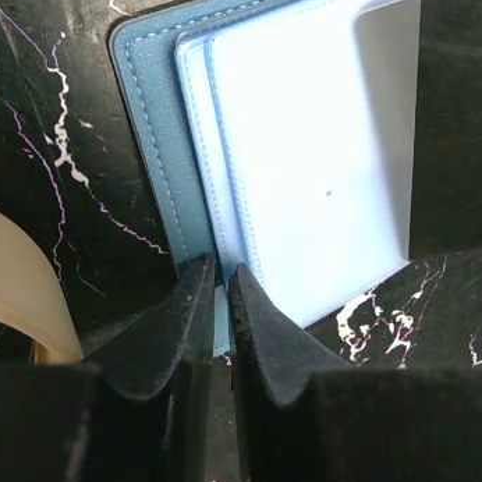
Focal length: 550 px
Distance from the fingertips to the blue folding card holder at pixel (x=234, y=75): 6cm.
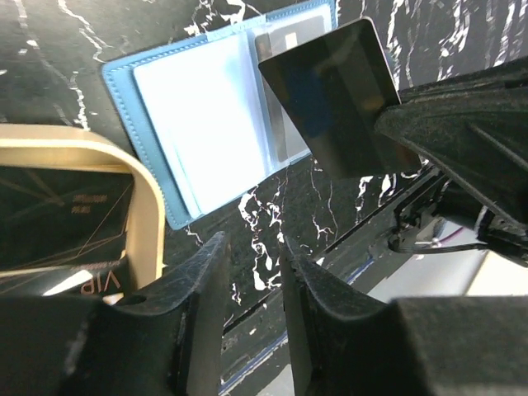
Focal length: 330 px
Distance from the fingertips to the blue folding card holder at pixel (x=209, y=129): 8cm.
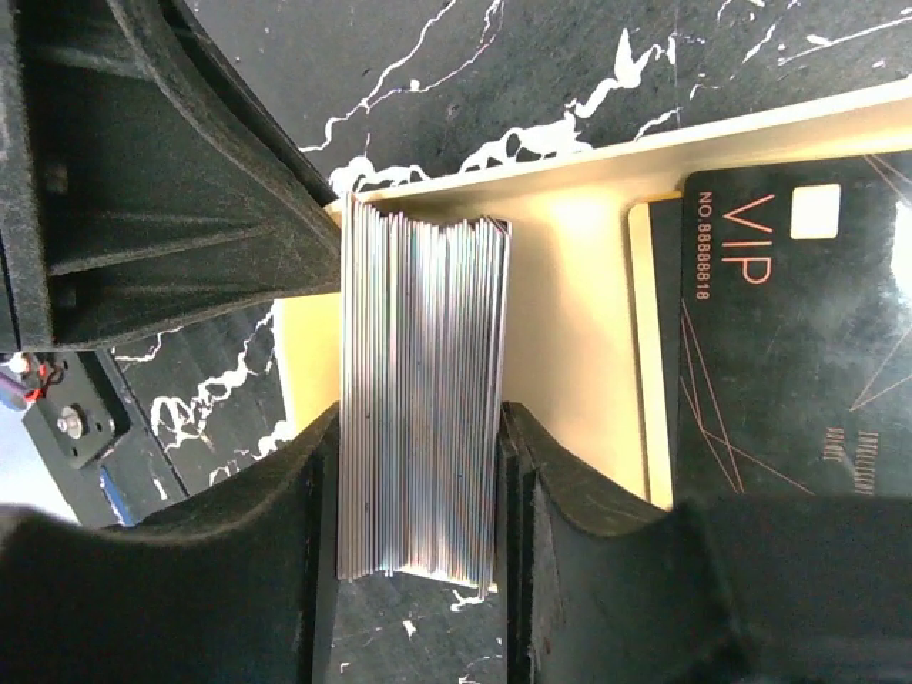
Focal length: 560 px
Distance from the fingertips to the black card at pixel (x=795, y=274): 9cm.
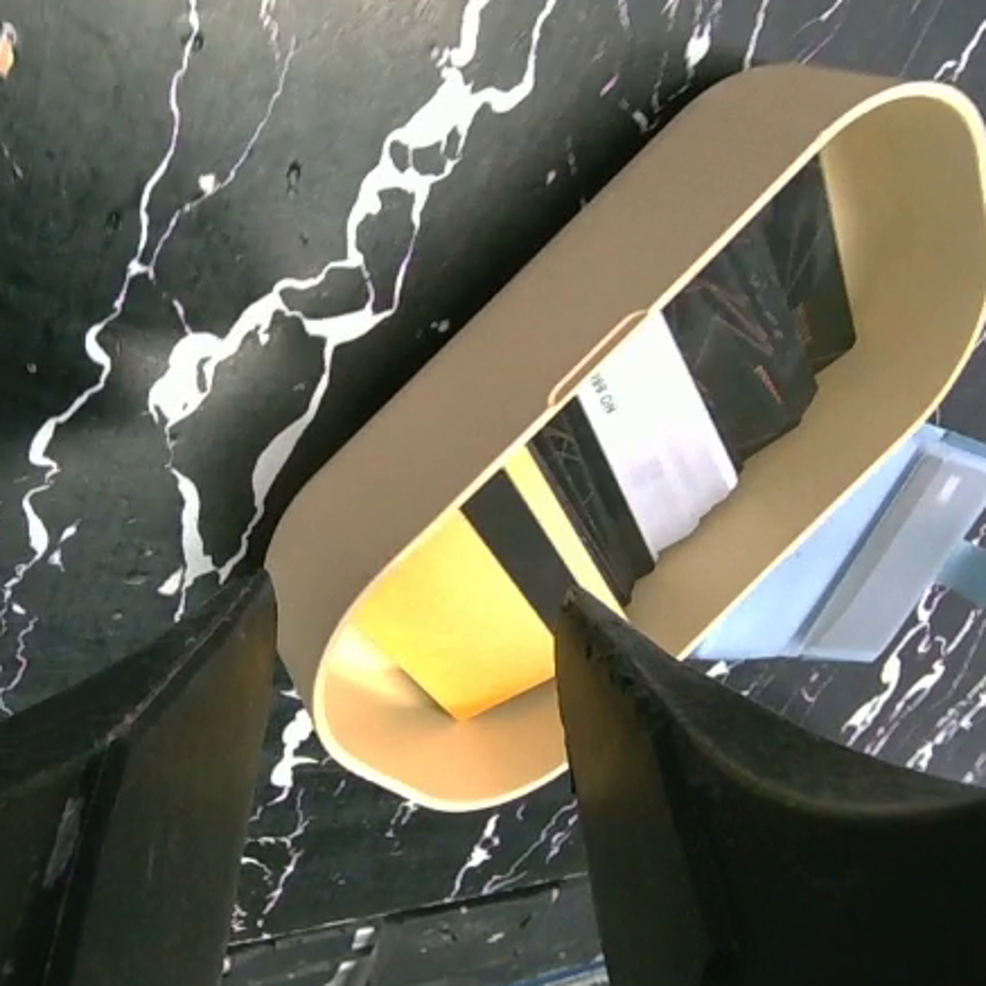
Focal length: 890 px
Distance from the fingertips to the tan oblong wooden tray at pixel (x=901, y=145): 15cm.
